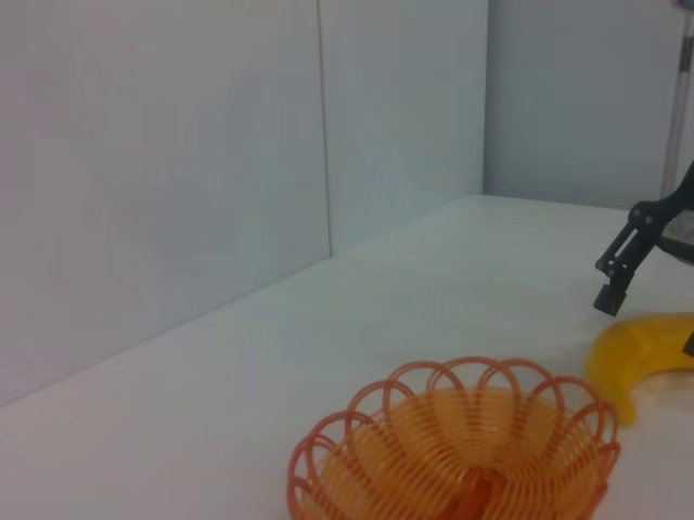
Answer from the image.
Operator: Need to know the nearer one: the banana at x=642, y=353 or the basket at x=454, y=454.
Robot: The basket, it seems.
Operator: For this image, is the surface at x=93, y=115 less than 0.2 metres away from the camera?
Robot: No.
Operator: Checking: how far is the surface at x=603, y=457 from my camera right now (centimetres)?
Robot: 30.0 centimetres from the camera.
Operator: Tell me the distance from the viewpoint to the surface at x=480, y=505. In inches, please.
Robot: The camera is 12.5 inches from the surface at x=480, y=505.
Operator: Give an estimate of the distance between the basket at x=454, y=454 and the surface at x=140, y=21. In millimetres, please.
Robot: Roughly 359 millimetres.
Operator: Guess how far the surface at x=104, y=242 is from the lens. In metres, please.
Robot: About 0.481 metres from the camera.
